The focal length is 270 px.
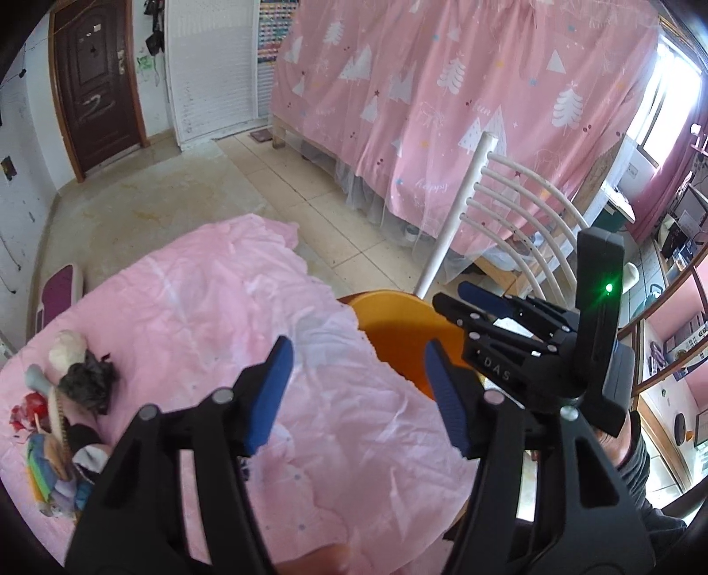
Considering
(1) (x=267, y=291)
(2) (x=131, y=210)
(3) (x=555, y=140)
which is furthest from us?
(2) (x=131, y=210)

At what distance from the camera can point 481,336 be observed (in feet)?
0.53

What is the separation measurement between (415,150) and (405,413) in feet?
3.71

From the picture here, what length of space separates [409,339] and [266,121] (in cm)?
253.9

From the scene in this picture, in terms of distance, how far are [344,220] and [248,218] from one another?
118.9 centimetres

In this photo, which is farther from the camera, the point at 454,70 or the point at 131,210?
the point at 131,210

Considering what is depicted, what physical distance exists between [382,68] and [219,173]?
1.28 m

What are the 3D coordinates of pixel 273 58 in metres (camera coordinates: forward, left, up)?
(1.724, 0.739, 1.947)

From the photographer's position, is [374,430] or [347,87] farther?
[347,87]

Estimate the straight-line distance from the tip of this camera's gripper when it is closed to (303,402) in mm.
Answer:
93

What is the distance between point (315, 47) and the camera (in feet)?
3.80

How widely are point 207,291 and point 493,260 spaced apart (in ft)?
3.40

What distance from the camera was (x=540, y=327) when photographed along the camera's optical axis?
0.18m

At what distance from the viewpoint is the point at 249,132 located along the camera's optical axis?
2.07 m

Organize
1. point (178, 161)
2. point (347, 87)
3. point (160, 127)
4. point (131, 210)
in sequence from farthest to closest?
point (160, 127), point (178, 161), point (131, 210), point (347, 87)

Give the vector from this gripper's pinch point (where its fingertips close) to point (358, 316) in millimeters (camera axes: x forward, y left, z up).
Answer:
(286, -2, -21)

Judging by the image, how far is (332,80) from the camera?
120.7cm

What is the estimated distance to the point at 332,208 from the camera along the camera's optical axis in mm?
1518

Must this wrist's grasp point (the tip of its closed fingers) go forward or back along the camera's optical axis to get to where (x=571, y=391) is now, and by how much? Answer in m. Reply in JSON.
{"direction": "back", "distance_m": 0.026}

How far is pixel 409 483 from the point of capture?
145 mm

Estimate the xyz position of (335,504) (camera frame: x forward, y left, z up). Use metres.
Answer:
(0.137, 0.015, -0.152)

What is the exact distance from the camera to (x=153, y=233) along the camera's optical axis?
123.4 cm

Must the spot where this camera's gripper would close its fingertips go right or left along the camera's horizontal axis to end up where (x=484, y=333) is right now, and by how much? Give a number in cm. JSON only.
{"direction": "right", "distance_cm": 8.6}

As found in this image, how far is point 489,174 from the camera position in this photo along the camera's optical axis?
430 millimetres

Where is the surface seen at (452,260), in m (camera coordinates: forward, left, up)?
(1.122, -0.404, 0.082)

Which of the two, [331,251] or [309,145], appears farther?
[309,145]

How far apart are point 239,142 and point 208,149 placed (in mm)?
274
